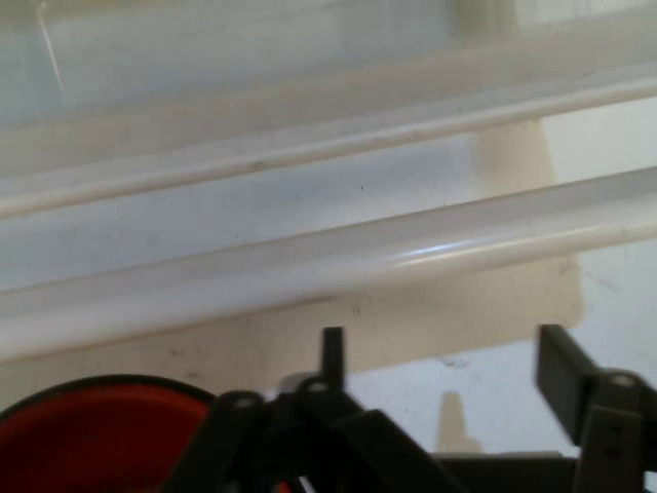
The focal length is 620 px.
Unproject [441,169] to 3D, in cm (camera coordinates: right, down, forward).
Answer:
(6.0, -4.0, 32.9)

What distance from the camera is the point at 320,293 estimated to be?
0.195 m

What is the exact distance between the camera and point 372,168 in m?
0.330

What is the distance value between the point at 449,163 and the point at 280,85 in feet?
0.340

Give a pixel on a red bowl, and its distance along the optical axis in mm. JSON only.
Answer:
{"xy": [93, 430], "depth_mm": 267}

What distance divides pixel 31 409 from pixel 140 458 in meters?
0.060

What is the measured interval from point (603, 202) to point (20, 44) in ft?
1.042

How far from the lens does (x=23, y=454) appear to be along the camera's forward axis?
0.835 feet

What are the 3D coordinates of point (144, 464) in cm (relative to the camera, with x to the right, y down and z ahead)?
(-8.4, 9.9, 28.4)

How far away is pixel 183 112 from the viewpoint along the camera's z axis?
0.345 m

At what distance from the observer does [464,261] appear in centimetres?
19.2

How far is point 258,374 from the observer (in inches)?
12.35

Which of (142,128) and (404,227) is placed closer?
(404,227)

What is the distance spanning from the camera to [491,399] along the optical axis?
0.309m

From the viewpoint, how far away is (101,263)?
0.326 metres

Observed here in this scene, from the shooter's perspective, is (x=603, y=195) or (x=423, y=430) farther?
(x=423, y=430)
